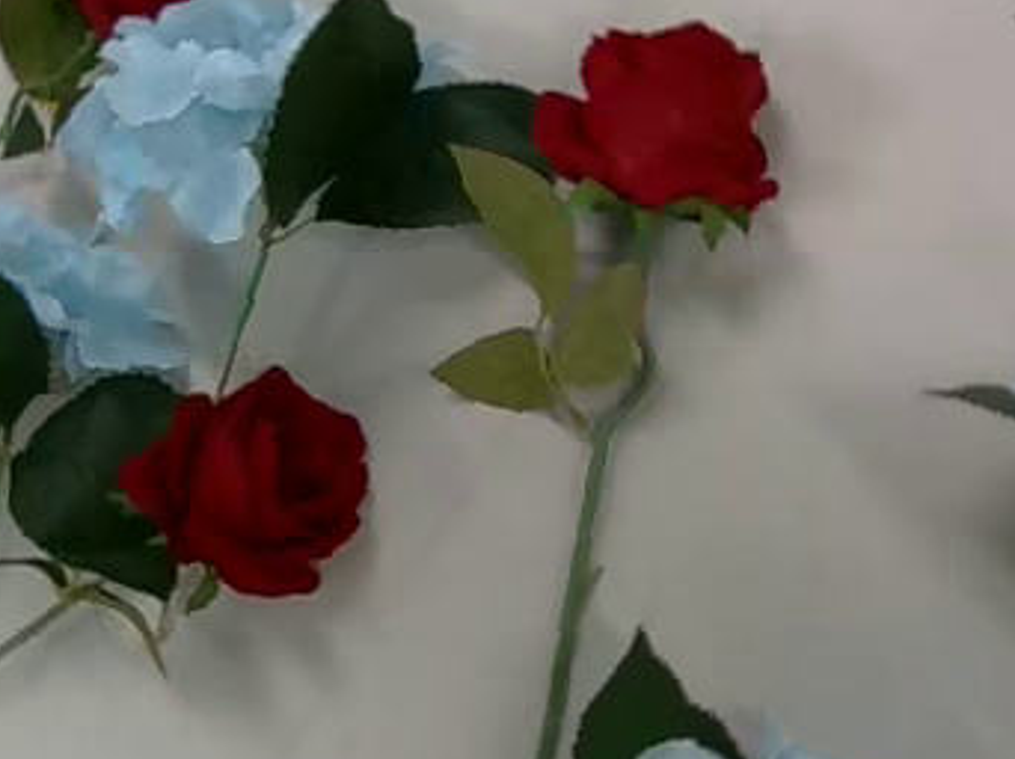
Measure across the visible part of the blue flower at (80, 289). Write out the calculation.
Real size ~ 10.2 cm
Opposite edges: (8, 200), (147, 370)
Size in pixels = sqrt((147 - 8)**2 + (370 - 200)**2) = 220 px
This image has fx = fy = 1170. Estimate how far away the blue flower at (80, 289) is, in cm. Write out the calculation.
Distance = focal length * real size / size in pixels = 1170 * 10.2 / 220 = 54.2 cm
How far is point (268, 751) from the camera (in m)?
0.471
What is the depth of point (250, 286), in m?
0.500
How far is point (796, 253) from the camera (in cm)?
42.1
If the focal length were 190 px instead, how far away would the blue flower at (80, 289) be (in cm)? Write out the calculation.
Distance = focal length * real size / size in pixels = 190 * 10.2 / 220 = 8.8 cm
